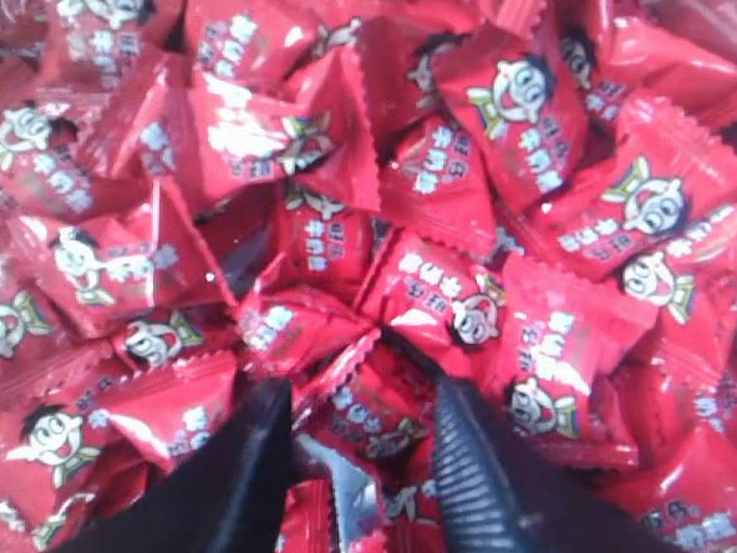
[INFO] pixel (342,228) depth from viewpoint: 0.128 m
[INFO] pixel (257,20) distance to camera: 0.116 m
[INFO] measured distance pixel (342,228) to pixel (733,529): 0.095 m
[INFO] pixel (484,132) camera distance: 0.115 m
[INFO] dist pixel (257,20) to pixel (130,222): 0.046 m
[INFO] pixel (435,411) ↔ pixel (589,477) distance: 0.034 m
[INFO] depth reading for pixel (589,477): 0.126 m
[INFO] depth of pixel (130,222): 0.120 m
